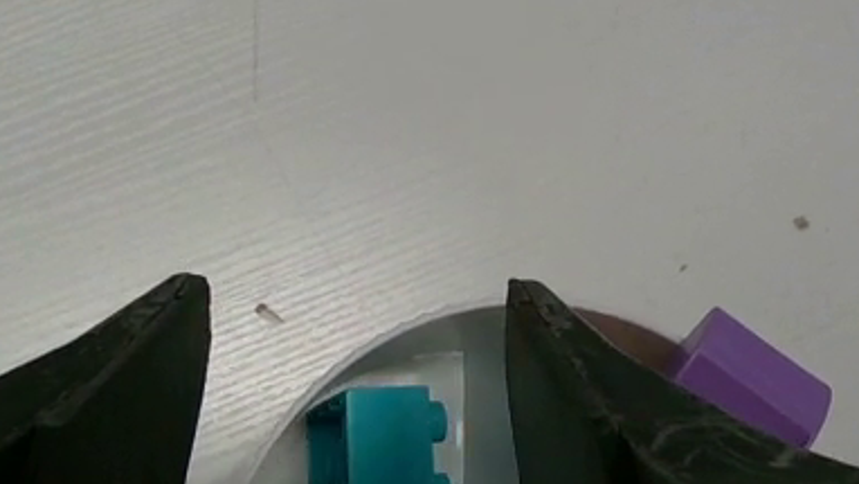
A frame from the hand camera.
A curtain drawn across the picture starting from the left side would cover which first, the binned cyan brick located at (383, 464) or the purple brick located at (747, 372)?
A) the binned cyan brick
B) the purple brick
A
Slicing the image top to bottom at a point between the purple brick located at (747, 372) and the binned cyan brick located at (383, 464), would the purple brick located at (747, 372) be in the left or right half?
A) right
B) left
A
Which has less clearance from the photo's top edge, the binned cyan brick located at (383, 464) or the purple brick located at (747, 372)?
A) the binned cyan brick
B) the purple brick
B
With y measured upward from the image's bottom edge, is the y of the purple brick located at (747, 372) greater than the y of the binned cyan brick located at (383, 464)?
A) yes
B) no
A
